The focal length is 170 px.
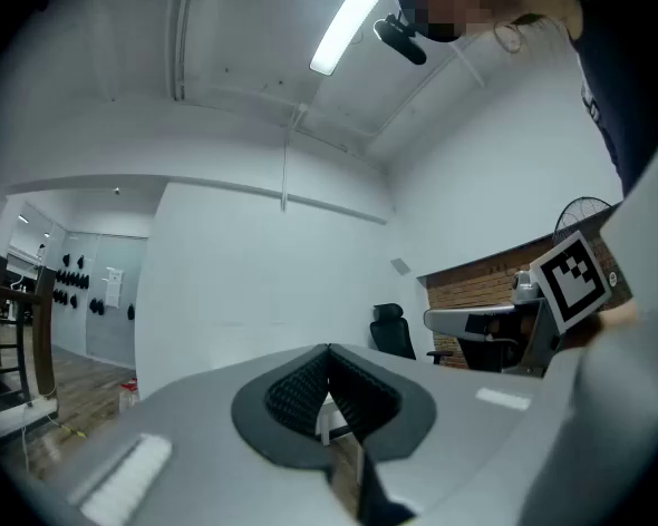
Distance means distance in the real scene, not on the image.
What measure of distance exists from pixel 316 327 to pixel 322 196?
1244mm

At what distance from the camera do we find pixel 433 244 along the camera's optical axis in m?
1.669

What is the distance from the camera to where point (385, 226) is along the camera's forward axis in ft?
6.815

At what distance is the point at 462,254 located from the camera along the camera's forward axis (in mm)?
1386

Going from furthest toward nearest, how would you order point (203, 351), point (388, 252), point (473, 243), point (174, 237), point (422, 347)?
point (388, 252)
point (422, 347)
point (473, 243)
point (174, 237)
point (203, 351)

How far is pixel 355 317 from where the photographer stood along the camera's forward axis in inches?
57.69

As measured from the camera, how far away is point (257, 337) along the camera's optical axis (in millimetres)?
1058

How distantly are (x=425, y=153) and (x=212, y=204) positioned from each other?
251.7cm

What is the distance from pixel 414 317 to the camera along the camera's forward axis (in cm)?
164.5

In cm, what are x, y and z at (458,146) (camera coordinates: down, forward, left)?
(-134.4, 141.3, -148.5)

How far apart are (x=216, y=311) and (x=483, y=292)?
220.0 cm

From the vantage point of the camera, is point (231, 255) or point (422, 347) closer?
point (231, 255)

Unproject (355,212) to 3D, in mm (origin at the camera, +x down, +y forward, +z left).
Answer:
(-568, 1823, -291)

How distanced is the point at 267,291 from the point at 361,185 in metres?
1.705

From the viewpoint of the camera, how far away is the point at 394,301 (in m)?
1.757

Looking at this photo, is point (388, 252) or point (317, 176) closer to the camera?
point (317, 176)

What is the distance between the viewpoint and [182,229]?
39.61 inches

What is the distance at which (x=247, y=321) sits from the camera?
106.1cm

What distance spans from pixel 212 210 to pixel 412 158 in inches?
98.47

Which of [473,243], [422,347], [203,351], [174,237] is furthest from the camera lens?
[422,347]

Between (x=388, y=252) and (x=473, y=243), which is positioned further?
(x=388, y=252)

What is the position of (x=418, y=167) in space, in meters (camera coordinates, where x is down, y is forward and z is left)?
(-1.275, 1.914, -1.192)

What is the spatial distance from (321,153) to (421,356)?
260.8 centimetres
